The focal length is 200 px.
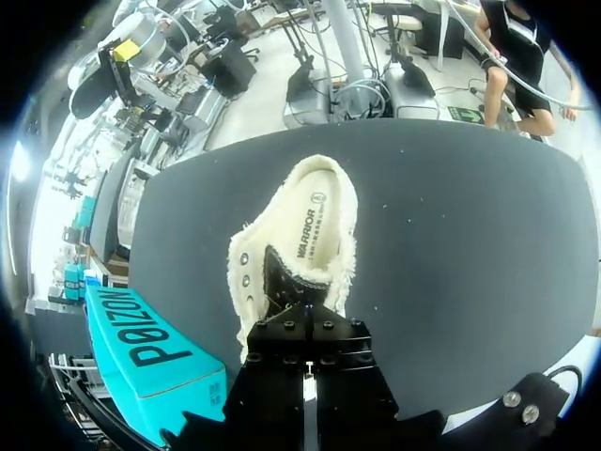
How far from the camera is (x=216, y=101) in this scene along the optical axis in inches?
57.36

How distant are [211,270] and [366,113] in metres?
0.999

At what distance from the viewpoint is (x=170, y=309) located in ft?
0.934

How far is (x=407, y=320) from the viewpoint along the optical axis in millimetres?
174

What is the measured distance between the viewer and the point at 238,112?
1.501 m

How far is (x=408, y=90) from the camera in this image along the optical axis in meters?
0.688

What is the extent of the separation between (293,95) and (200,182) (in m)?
0.808

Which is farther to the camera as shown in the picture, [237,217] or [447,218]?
[237,217]

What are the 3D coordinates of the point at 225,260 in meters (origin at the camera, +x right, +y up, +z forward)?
(-0.113, -0.044, 0.264)

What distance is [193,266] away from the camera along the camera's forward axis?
0.285 metres

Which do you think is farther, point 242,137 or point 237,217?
point 242,137

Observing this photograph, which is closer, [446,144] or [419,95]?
[446,144]

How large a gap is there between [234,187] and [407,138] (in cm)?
26.5

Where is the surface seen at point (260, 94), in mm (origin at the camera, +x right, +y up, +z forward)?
(-413, 1240, 1481)

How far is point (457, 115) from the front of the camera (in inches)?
34.73

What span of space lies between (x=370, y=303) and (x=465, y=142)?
0.255 metres

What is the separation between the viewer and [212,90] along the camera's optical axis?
1381 millimetres
